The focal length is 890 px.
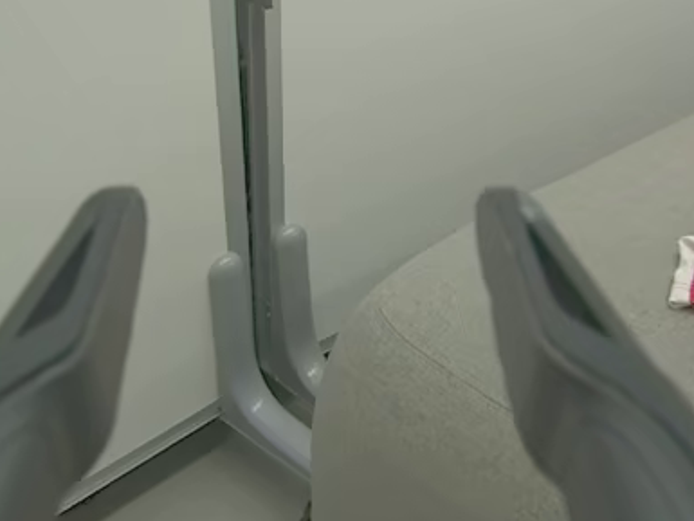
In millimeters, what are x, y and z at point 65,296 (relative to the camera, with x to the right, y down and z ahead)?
(-27, 3, 87)

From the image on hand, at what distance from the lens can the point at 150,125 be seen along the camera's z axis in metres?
0.719

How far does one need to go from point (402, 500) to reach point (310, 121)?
1.278 feet

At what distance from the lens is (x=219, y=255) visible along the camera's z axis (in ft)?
2.737

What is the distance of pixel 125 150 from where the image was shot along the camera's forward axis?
2.335ft

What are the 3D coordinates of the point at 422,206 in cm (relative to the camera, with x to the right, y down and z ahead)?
(8.6, -6.3, 100.8)

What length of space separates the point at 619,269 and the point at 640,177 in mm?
159

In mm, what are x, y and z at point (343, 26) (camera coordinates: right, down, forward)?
(-4, -220, 807)

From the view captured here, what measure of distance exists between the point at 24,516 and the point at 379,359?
1.704 ft

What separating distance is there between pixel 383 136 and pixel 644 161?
0.902ft

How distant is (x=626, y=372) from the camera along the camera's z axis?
0.075 metres

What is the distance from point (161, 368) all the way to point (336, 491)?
0.269 meters

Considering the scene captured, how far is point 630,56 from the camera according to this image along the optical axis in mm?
1176

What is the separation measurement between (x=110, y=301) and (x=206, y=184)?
711 millimetres

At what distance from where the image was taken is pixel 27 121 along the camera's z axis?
64.1cm

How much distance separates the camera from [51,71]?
25.16 inches

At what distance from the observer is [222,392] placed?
912 mm

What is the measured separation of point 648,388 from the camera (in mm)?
73
